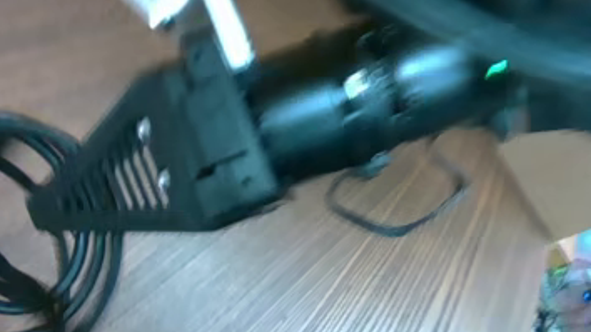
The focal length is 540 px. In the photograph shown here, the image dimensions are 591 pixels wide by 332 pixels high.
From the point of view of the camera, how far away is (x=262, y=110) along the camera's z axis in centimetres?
20.7

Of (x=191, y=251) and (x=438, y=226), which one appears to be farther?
(x=438, y=226)

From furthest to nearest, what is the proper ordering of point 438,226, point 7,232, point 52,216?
point 438,226
point 7,232
point 52,216

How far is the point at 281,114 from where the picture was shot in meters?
0.207

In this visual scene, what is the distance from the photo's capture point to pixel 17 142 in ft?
1.136

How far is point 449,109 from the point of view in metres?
0.212

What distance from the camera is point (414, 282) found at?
21.49 inches

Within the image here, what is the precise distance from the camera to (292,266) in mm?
445

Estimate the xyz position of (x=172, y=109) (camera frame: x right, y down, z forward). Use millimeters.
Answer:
(-43, -20, 206)

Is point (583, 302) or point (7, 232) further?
point (583, 302)

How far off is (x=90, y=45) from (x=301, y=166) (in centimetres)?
25.7

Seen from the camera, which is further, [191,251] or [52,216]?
[191,251]

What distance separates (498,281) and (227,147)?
57.5 centimetres

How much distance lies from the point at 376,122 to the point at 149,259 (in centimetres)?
21.4

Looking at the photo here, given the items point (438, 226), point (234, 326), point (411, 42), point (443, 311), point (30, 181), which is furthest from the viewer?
point (438, 226)

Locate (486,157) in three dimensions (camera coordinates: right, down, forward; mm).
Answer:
(293, -14, 802)

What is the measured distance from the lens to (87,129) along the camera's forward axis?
1.248 feet

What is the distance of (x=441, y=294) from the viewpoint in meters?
0.567

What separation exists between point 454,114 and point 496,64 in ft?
0.082

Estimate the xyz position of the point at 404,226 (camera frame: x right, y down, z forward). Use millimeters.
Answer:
(119, 65, 576)

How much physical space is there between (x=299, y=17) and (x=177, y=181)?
437 mm

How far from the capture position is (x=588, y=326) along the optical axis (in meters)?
2.365

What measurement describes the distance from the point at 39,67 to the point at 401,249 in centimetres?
35.8
